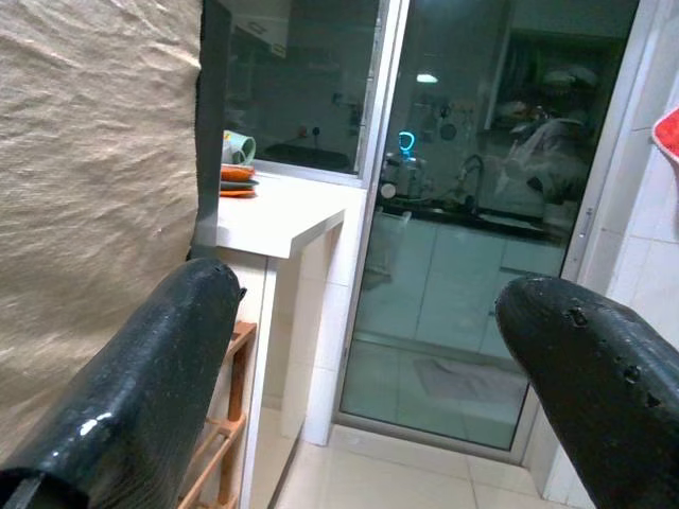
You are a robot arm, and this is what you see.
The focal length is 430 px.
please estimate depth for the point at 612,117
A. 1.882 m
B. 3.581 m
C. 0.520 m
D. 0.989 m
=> D. 0.989 m
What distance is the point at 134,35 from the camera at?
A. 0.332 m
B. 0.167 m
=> A. 0.332 m
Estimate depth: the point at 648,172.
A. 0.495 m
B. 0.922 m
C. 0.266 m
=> B. 0.922 m
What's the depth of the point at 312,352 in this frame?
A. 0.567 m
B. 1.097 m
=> B. 1.097 m
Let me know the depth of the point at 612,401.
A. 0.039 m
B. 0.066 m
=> B. 0.066 m
